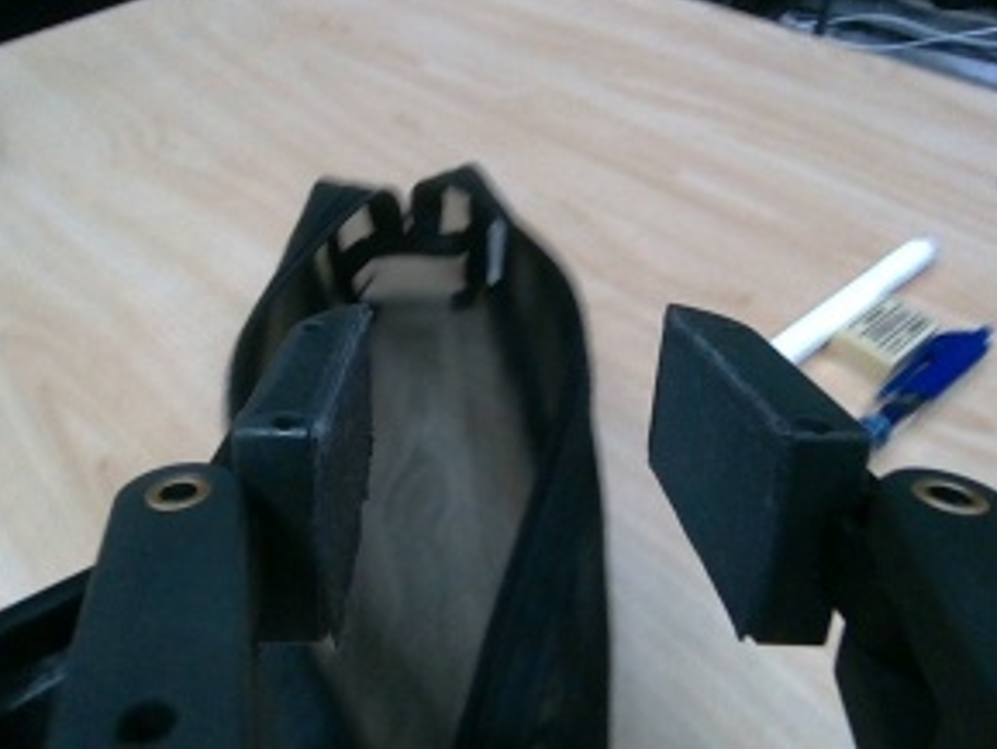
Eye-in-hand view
estimated width of the small pale eraser (mm): 20
Euclidean distance the white pen @ (840, 308) to the blue pen @ (950, 353) (mm): 39
